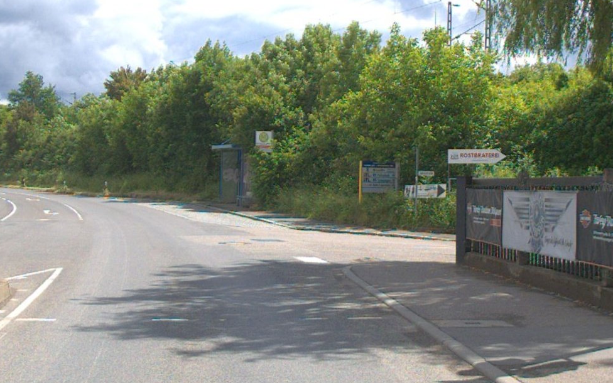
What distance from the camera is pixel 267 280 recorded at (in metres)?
14.6

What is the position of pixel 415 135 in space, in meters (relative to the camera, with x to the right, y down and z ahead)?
(4.08, -1.98, 38.29)

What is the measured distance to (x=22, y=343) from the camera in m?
9.08

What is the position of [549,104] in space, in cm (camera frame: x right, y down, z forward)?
(901, -309, 3824)

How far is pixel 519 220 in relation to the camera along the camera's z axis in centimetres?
1451

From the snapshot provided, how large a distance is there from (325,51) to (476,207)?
34085 mm

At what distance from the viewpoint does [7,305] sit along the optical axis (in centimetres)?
1165

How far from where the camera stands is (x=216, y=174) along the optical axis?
2405 inches

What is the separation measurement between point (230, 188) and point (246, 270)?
118 ft

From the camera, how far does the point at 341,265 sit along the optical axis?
59.1ft

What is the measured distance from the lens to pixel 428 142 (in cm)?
3495

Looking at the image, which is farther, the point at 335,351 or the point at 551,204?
the point at 551,204

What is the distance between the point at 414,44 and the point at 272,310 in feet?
81.4

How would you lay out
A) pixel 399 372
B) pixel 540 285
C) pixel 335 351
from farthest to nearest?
pixel 540 285 → pixel 335 351 → pixel 399 372

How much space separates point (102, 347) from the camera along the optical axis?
9020mm

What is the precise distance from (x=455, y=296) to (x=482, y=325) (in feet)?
7.86

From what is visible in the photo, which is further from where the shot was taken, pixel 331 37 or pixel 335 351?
pixel 331 37

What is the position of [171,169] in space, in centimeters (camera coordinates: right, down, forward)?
(-949, -151, 7084)

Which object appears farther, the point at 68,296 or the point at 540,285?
the point at 540,285

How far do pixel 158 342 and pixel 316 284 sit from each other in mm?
5163

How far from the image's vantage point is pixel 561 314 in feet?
35.4

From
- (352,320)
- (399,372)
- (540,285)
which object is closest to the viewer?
(399,372)

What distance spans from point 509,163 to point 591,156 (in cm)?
284
